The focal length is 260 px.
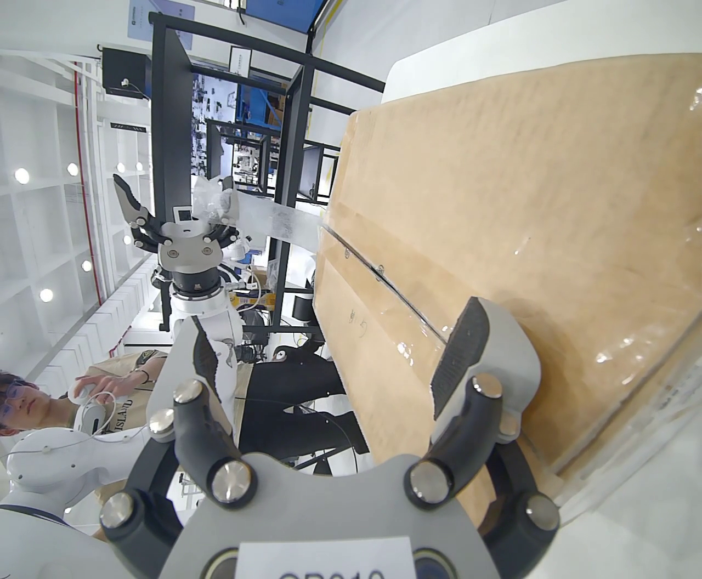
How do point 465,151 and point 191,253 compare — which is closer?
point 465,151

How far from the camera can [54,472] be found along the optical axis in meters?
0.37

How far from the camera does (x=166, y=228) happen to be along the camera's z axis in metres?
0.32

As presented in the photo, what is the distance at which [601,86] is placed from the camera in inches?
2.60

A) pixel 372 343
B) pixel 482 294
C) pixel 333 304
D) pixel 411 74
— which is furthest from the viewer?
pixel 411 74

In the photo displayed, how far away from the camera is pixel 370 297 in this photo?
0.658 ft

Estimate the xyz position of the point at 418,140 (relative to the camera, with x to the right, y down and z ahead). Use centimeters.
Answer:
(4.6, -8.8, 15.4)

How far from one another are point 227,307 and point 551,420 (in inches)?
15.59

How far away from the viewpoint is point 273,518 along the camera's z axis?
0.05 meters

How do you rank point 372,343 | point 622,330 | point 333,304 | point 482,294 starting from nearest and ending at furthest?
1. point 622,330
2. point 482,294
3. point 372,343
4. point 333,304

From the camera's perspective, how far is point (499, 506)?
0.06m

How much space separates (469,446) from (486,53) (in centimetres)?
43.6

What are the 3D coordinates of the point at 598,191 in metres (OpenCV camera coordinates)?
(0.070, -0.027, 0.067)

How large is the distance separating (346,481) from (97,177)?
5872 mm

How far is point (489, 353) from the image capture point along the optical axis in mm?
74

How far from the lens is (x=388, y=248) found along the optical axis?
0.593ft

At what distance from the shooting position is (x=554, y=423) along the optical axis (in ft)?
0.25

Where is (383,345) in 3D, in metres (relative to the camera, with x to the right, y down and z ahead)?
(0.028, 0.039, 0.183)

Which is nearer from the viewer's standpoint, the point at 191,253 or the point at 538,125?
the point at 538,125

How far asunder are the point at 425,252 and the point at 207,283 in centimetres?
31.0

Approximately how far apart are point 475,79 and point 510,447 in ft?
1.37

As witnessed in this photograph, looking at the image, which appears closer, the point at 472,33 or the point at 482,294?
the point at 482,294

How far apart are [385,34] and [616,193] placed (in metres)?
2.61
